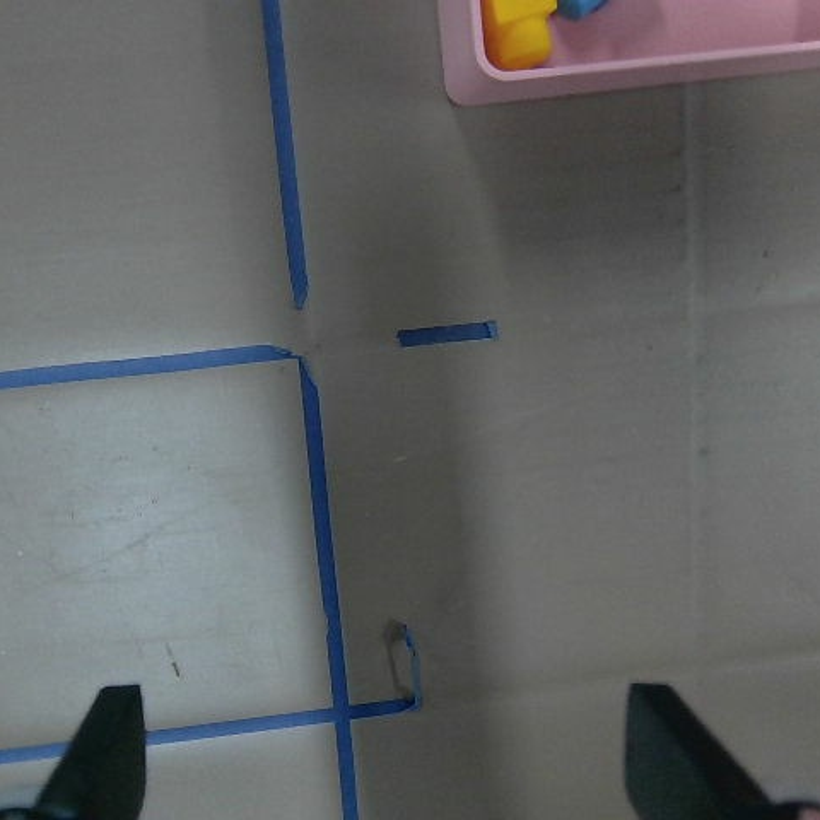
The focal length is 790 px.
left-right and up-down from the tool axis to the yellow block near (521, 33) = 8.2 cm right, 21.9 cm up
the yellow block near (521, 33) along-axis offset from fingertips = 26.1 cm
